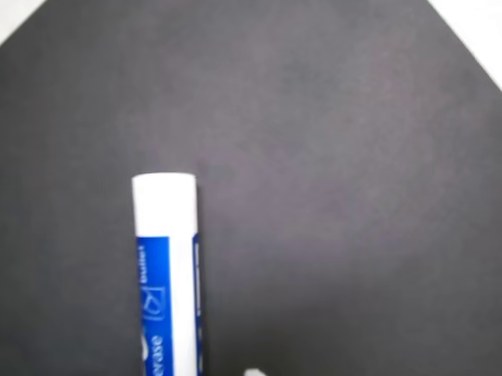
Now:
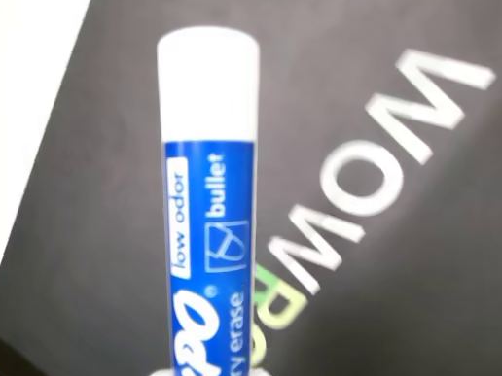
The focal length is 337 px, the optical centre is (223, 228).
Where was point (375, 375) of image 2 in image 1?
out of view
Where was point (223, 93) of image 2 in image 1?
moved
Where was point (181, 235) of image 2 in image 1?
moved
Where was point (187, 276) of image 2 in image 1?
moved
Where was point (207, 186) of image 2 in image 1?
moved
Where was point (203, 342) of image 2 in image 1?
moved
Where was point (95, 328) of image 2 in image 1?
out of view
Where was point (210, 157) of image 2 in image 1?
moved
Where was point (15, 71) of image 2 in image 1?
out of view
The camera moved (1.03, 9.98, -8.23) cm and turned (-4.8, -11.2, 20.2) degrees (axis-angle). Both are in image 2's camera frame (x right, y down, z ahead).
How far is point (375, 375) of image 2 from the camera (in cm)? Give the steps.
Same point in image 1: out of view, so can't triangulate
Estimated depth ≈ 20.9 cm
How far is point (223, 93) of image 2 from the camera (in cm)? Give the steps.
Same point in image 1: it moved, so can't triangulate
Estimated depth ≈ 6.8 cm
